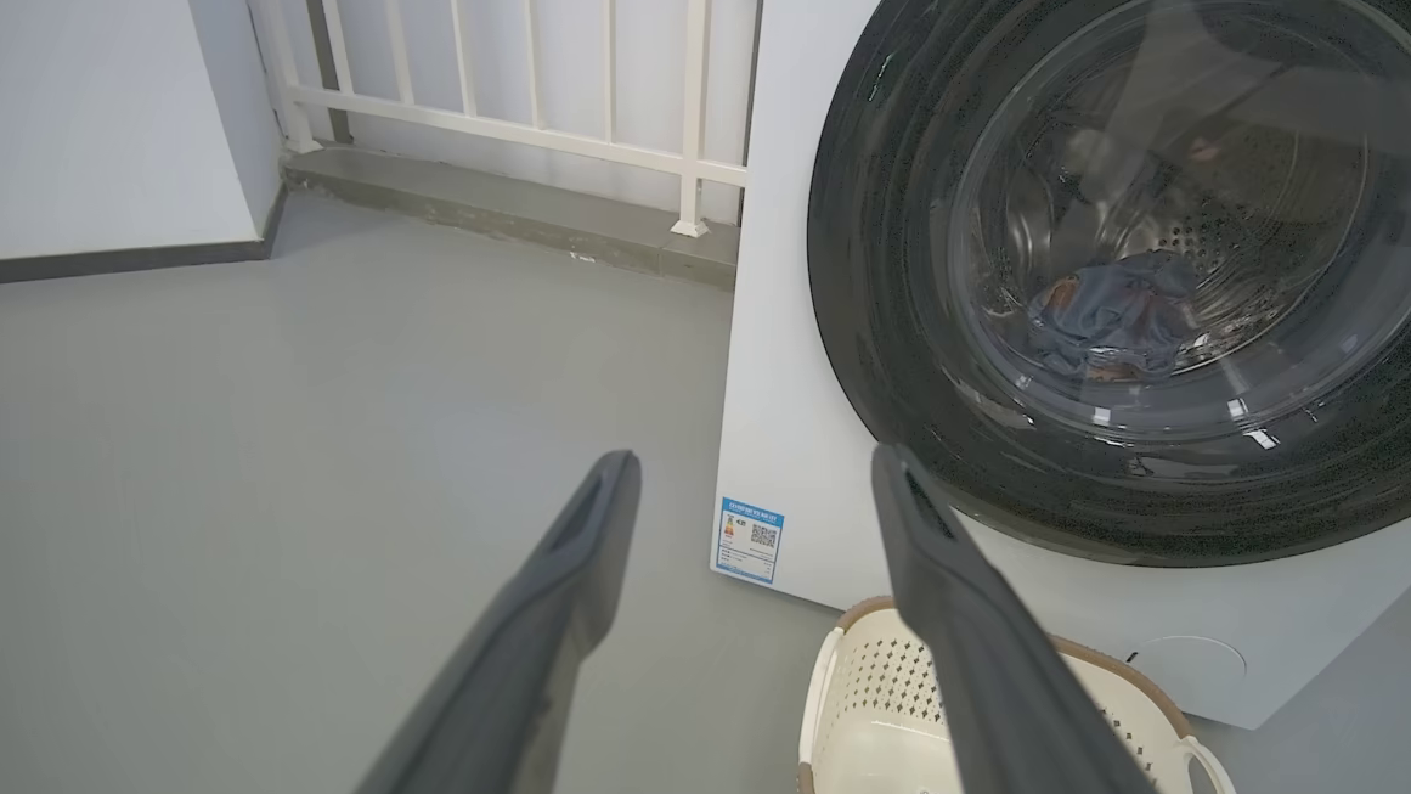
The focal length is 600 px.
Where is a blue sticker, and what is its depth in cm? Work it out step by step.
Location: (750, 523)
Edges: (718, 535), (778, 546)
Size in the image = √((778 − 718)² + (546 − 535)²) = 61 px
Physical size ≈ 6.2 cm
Distance from the camera = focal length × physical size / size in the image = 600 × 6.2 / 61 = 61.0 cm
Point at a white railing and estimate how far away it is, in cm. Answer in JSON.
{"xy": [695, 170], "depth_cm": 116.5}
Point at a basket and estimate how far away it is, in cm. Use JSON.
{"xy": [879, 764], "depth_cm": 49.8}
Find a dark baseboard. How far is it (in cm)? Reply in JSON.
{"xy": [220, 253], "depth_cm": 111.6}
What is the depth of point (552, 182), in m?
1.349
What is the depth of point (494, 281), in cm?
118.2
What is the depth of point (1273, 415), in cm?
39.2
